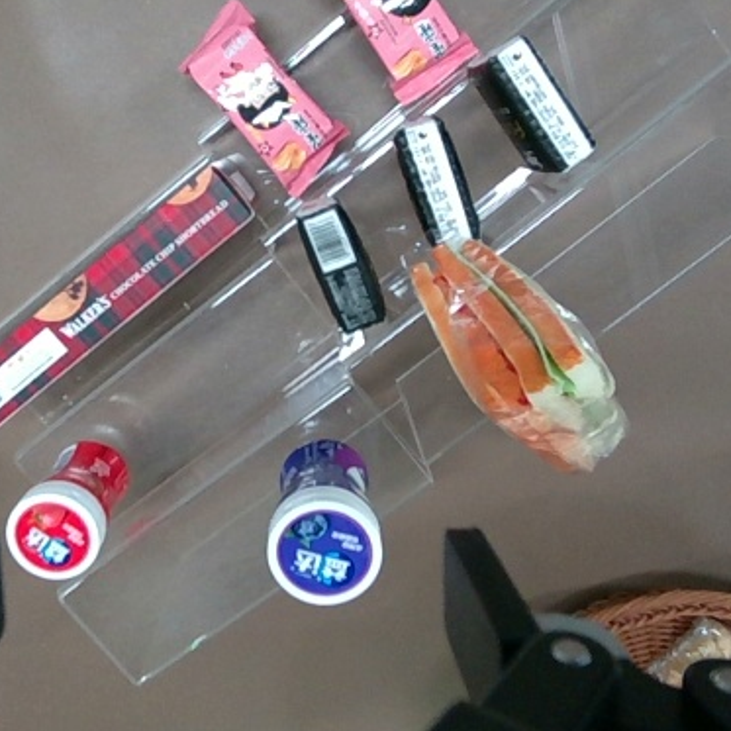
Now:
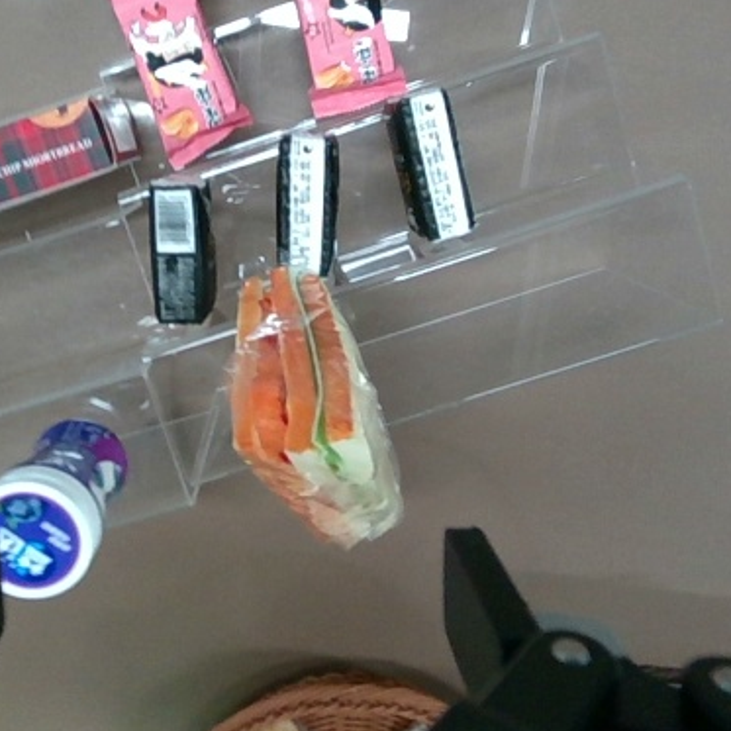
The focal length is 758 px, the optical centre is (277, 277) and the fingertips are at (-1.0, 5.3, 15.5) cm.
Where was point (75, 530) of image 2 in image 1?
[361, 529]
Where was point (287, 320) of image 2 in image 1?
[469, 287]
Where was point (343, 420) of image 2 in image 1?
[569, 348]
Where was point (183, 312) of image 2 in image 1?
[365, 316]
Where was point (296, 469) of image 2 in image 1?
[537, 408]
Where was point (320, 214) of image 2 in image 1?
[454, 186]
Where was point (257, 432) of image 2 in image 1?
[493, 387]
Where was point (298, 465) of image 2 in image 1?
[538, 404]
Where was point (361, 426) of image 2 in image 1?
[583, 348]
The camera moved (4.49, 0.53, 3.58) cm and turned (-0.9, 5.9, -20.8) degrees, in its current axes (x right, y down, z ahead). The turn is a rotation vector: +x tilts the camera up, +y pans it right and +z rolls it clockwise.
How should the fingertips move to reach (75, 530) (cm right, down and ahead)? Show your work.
Match in image 1: (361, 529)
Lens distortion: small
Without the rotation = (361, 529) rotated by (0.9, -5.9, 20.8) degrees = (192, 515)
Parallax in x = 192 - 75 = 117 px
Pixels from centre = 192 - 277 = -85 px
Depth = (focal length · move right - pixels from centre · move ahead) / parallax = (758 · 4.49 - (-85) · 3.58) / 117 = (3403.42 - (-304.3)) / 117 = 3707.72 / 117 = 31.7 cm
Right of the camera = (x - centre x) · depth / focal length = (75 - 277) · 31.7 / 758 = -8.4 cm
Down from the camera = (y - centre y) · depth / focal length = (530 - 277) · 31.7 / 758 = 10.6 cm
Offset = (right, down, depth) - fingertips = (-8.4, 10.6, 31.7) - (-1.0, 5.3, 15.5) = (-7.4, 5.3, 16.2) cm
Between the fingers? no
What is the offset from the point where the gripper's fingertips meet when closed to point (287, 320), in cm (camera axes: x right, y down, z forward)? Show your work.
Match in image 1: (469, 287)
Lens distortion: small
Without the rotation = (469, 287) rotated by (0.9, -5.9, 20.8) degrees = (376, 328)
Parallax in x = 376 - 287 = 89 px
Pixels from centre = 376 - 277 = 99 px
Depth = (focal length · move right - pixels from centre · move ahead) / parallax = (758 · 4.49 - 99 · 3.58) / 89 = (3403.42 - 354.42) / 89 = 3049 / 89 = 34.3 cm
Right of the camera = (x - centre x) · depth / focal length = (287 - 277) · 34.3 / 758 = 0.5 cm
Down from the camera = (y - centre y) · depth / focal length = (320 - 277) · 34.3 / 758 = 1.9 cm
Offset = (right, down, depth) - fingertips = (0.5, 1.9, 34.3) - (-1.0, 5.3, 15.5) = (1.5, -3.4, 18.8) cm
Between the fingers? no
